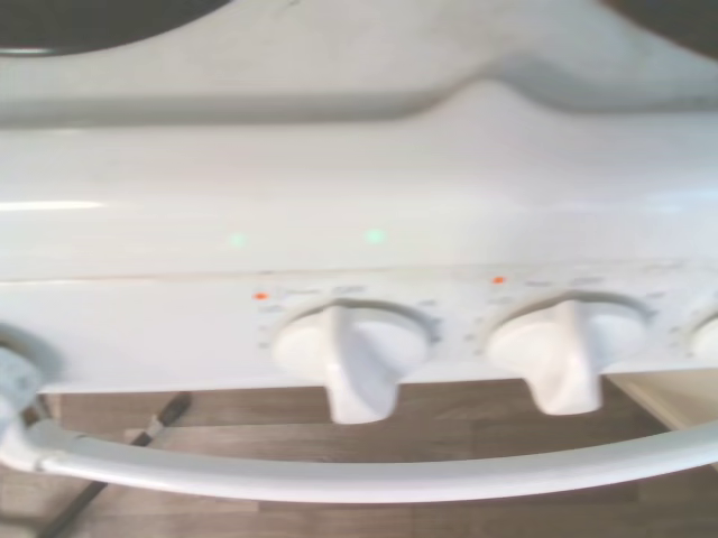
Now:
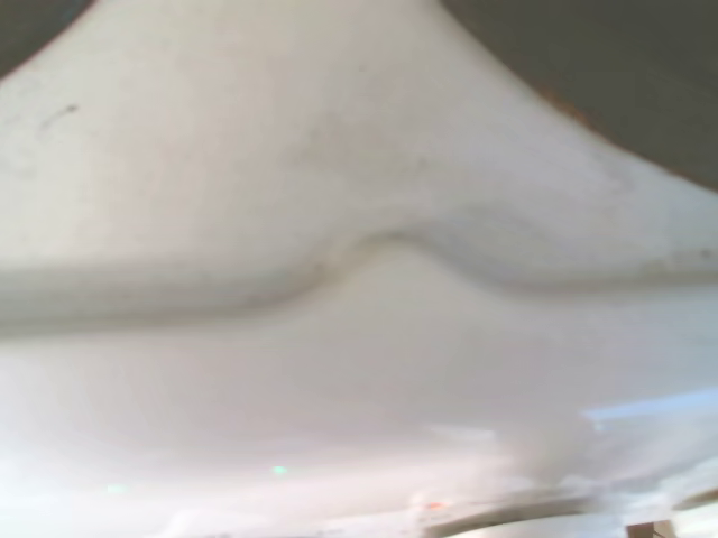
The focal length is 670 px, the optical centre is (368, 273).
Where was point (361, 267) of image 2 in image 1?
[462, 91]
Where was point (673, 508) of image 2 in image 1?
[699, 328]
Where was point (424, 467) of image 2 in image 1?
[497, 221]
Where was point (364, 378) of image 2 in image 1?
[461, 155]
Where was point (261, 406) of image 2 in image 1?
[401, 167]
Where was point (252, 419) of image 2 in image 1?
[395, 175]
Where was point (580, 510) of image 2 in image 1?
[614, 298]
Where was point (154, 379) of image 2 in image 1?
[341, 148]
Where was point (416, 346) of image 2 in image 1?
[494, 138]
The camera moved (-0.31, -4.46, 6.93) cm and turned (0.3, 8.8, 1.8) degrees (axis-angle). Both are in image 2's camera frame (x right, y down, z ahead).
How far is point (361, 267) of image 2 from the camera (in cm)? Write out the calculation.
Match in image 1: (462, 91)
Lens distortion: small
Without the rotation = (462, 91) rotated by (-0.3, -8.8, -1.8) degrees = (353, 95)
Shift in y = 95 − 267 = -172 px
Pixels from centre = 95 − 273 = -178 px
Depth = (focal length × move down − pixels from centre × move ahead) ÷ shift = (670 × (-4.46) − (-178) × 6.93) ÷ (-172) = (-2988.2 − (-1233.54)) ÷ (-172) = -1754.66 ÷ (-172) = 10.2 cm
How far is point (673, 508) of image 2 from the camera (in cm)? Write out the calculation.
Match in image 1: (699, 328)
Lens distortion: small
Without the rotation = (699, 328) rotated by (-0.3, -8.8, -1.8) degrees = (581, 320)
Shift in y = 320 − 508 = -188 px
Pixels from centre = 320 − 273 = 47 px
Depth = (focal length × move down − pixels from centre × move ahead) ÷ shift = (670 × (-4.46) − 47 × 6.93) ÷ (-188) = (-2988.2 − 325.71) ÷ (-188) = -3313.91 ÷ (-188) = 17.6 cm
